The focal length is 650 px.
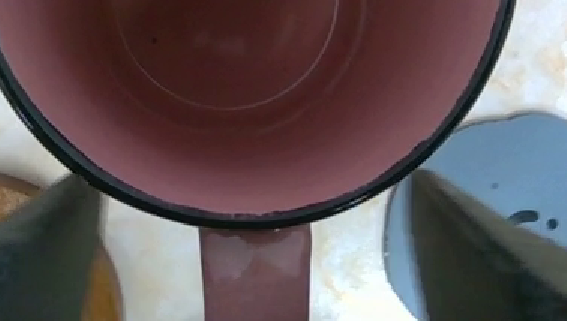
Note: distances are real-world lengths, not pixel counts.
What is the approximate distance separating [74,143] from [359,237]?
155mm

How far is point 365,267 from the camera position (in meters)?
0.24

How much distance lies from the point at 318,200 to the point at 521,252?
0.03 m

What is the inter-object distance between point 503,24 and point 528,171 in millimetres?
149

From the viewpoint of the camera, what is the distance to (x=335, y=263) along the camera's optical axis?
240mm

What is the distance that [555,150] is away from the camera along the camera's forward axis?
0.24 metres

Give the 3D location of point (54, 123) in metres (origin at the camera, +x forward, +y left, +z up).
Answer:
(0.098, 0.035, 0.006)

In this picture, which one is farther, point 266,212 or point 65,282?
point 65,282

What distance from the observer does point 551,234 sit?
0.808 feet

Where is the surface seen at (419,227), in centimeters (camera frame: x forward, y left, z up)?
(15.0, -3.0, -1.5)

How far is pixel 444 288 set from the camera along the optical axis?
0.423 feet

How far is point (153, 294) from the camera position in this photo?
234 mm

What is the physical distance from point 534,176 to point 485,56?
0.15 m

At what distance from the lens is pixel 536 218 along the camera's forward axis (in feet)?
0.80

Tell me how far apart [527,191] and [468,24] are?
0.480ft

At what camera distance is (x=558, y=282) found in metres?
0.09

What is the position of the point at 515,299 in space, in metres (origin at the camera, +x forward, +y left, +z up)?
(0.096, -0.033, -0.020)

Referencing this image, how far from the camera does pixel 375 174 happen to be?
0.343 ft

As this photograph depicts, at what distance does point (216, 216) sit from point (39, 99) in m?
0.03

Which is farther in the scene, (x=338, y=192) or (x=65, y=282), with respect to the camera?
(x=65, y=282)
